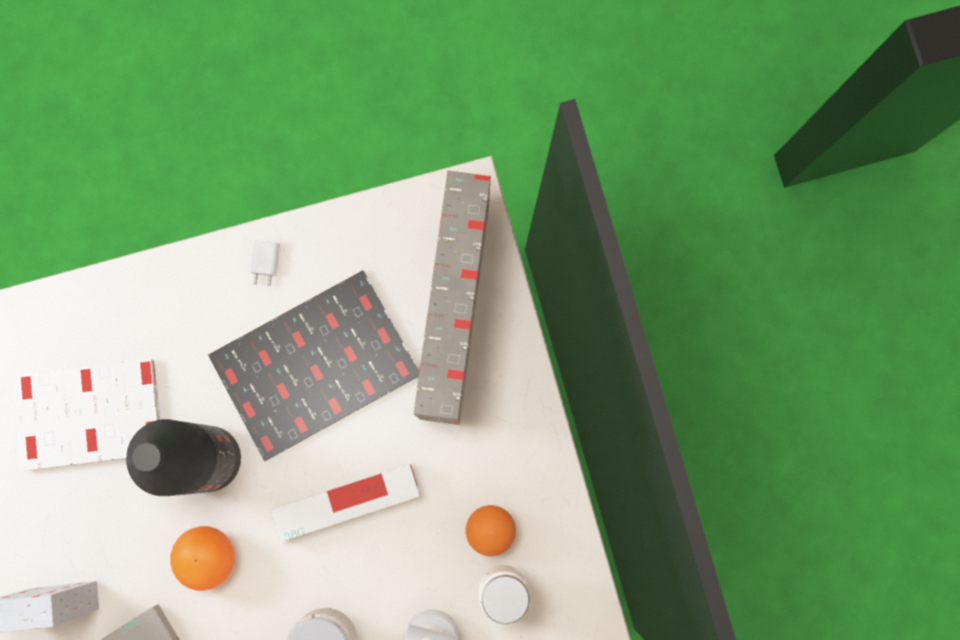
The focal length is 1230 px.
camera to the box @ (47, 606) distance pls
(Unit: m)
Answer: 1.43 m
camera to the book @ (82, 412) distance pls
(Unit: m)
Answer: 1.62 m
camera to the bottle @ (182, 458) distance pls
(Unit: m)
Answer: 1.37 m
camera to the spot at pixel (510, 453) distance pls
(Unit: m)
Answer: 1.63 m
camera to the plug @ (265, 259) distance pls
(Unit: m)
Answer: 1.64 m
